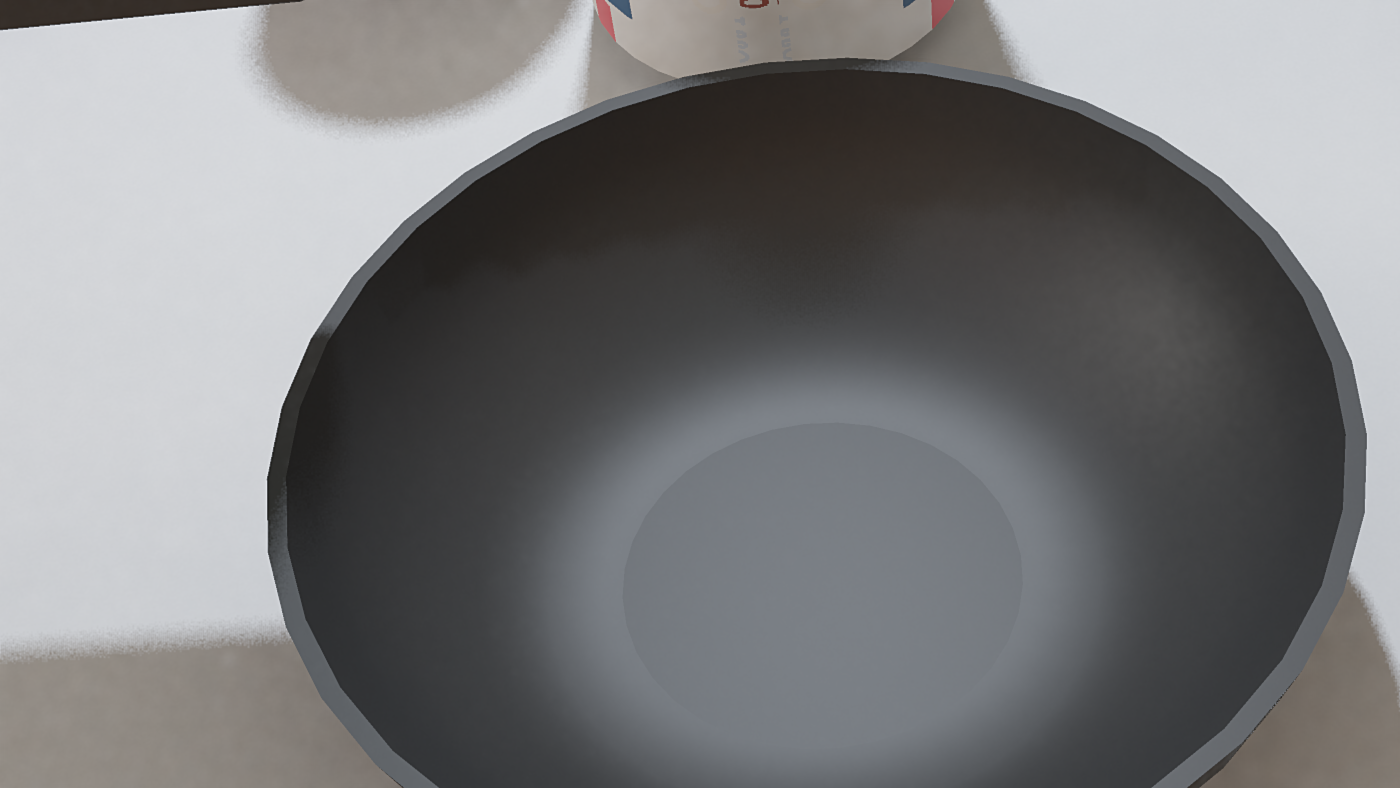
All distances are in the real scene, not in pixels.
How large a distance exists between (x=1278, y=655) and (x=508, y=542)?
0.13m

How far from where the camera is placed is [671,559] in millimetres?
374

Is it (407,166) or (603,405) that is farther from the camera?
(407,166)

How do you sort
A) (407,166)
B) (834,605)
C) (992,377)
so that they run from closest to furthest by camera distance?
(834,605) → (992,377) → (407,166)

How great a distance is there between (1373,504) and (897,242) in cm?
9.3

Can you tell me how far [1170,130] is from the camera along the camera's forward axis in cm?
43.3

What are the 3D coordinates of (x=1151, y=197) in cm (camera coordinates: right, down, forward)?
(7.5, -3.3, 37.1)

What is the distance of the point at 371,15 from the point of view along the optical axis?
0.48 m

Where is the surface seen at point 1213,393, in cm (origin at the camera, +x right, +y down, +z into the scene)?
(8.3, 0.0, 36.2)

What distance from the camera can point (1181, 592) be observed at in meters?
0.35

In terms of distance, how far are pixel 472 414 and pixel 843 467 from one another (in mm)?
64

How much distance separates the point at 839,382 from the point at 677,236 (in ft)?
0.13

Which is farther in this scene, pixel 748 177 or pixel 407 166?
pixel 407 166

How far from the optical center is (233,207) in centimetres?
44.8

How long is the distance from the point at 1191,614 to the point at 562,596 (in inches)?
4.01

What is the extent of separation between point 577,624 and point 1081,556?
0.08 meters

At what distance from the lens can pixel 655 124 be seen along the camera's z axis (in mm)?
392

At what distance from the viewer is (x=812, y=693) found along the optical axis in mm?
353

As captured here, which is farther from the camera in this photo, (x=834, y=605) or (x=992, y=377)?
(x=992, y=377)

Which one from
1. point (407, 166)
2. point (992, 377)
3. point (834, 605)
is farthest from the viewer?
point (407, 166)

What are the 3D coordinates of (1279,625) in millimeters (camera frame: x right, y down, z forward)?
(83, 33, 322)

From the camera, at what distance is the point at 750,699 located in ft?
1.16

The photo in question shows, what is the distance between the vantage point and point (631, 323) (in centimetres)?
39.6
